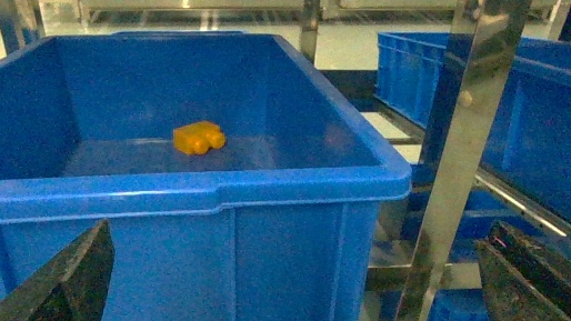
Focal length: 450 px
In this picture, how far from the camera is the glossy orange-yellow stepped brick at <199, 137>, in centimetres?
66.5 centimetres or so.
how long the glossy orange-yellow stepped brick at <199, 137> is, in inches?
3.1 inches.
